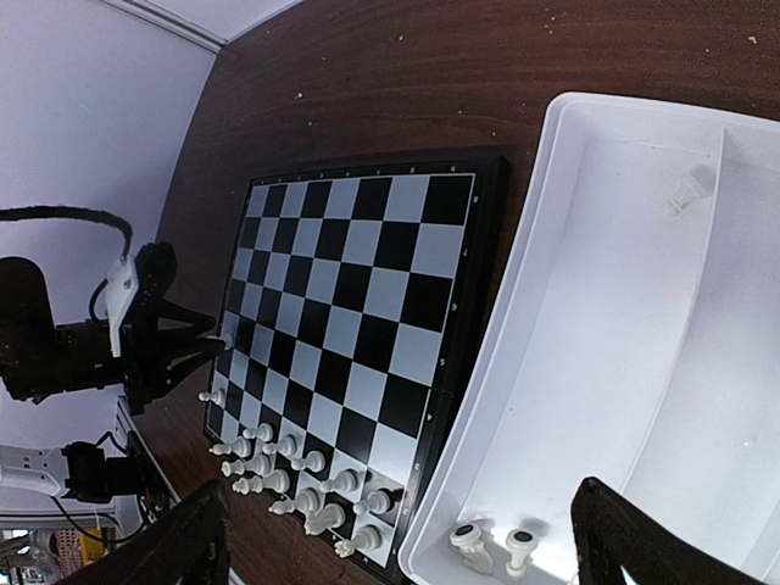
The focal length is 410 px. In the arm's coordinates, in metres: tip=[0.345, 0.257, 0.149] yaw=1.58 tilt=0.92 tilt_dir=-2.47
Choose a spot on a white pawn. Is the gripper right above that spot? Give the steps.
White pawn: pixel (367, 539)
Where the gripper would land: (563, 444)
Offset right in the image ≈ -0.120 m
Offset up in the image ≈ -0.065 m
Image right, in the arm's axes = (cos(yaw), sin(yaw)) = (cos(1.58), sin(1.58)) = (-0.009, 1.000)
Image up, in the arm's axes = (-sin(yaw), cos(yaw)) = (-1.000, -0.009)
Move = offset right * image right + offset up * image up = -0.120 * (-0.009, 1.000) + (-0.065) * (-1.000, -0.009) = (0.066, -0.119) m
Target = tip + move = (0.345, 0.257) + (0.066, -0.119) = (0.411, 0.138) m
Distance to move = sqrt(0.066^2 + (-0.119)^2) = 0.136 m
Lined up (within 0.02 m)? 0.136 >= 0.02, so no
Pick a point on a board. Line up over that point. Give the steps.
Board: pixel (356, 293)
Where the gripper would land: (563, 444)
Offset right in the image ≈ -0.128 m
Offset up in the image ≈ 0.099 m
Image right, in the arm's axes = (cos(yaw), sin(yaw)) = (cos(1.58), sin(1.58)) = (-0.009, 1.000)
Image up, in the arm's axes = (-sin(yaw), cos(yaw)) = (-1.000, -0.009)
Move = offset right * image right + offset up * image up = -0.128 * (-0.009, 1.000) + 0.099 * (-1.000, -0.009) = (-0.098, -0.129) m
Target = tip + move = (0.345, 0.257) + (-0.098, -0.129) = (0.247, 0.128) m
Distance to move = sqrt((-0.098)^2 + (-0.129)^2) = 0.162 m
Lined up before the move (within 0.02 m)? 0.162 >= 0.02, so no
